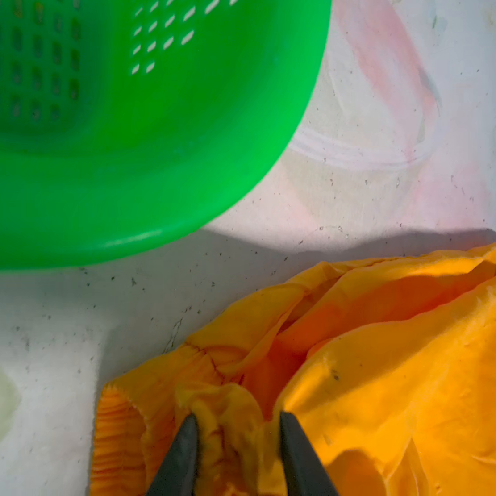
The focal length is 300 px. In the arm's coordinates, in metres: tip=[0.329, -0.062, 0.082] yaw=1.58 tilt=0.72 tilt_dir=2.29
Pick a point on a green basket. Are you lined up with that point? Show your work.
Green basket: pixel (57, 108)
Going straight down, the gripper lands at: (235, 426)
Offset right in the image ~ -0.043 m
Offset up in the image ~ 0.105 m
Image right, in the arm's axes = (cos(yaw), sin(yaw)) = (cos(1.58), sin(1.58)) = (-0.009, 1.000)
Image up, in the arm's axes = (-sin(yaw), cos(yaw)) = (-1.000, -0.009)
Move = offset right * image right + offset up * image up = -0.043 * (-0.009, 1.000) + 0.105 * (-1.000, -0.009) = (-0.105, -0.044) m
Goal = tip + move = (0.329, -0.062) + (-0.105, -0.044) = (0.224, -0.106) m
Length of the move = sqrt((-0.105)**2 + (-0.044)**2) = 0.114 m
Lined up (within 0.02 m)? 0.114 >= 0.02, so no
